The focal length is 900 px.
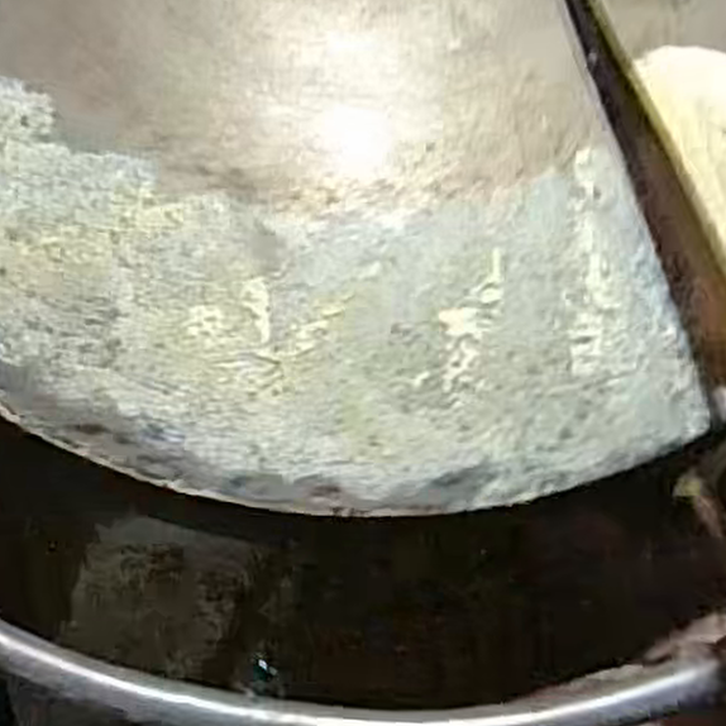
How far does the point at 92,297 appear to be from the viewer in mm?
411

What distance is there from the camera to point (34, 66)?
17.21 inches

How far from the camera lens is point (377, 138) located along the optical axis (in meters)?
0.447

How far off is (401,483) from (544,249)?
133 millimetres

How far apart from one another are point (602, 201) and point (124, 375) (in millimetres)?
246

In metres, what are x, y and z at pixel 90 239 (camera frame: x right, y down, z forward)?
(-0.131, -0.060, 0.418)

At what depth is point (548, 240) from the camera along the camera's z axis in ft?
1.460

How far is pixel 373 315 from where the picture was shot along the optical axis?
0.424 metres

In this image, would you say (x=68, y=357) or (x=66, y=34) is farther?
(x=66, y=34)

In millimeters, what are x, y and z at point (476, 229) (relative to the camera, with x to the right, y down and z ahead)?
(53, -66, 442)

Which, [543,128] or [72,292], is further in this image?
[543,128]

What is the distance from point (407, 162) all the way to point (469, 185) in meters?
0.032

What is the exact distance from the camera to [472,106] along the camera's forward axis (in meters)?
0.458

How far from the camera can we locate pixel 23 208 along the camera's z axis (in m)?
0.418

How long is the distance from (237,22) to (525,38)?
0.497ft

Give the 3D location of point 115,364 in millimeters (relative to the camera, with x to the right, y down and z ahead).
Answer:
(-114, 0, 405)

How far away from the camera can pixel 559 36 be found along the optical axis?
476 mm

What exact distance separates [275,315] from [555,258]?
137 millimetres

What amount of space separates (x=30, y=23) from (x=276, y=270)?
18.9 cm

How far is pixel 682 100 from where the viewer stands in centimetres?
43.9

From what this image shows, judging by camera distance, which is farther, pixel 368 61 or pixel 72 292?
pixel 368 61
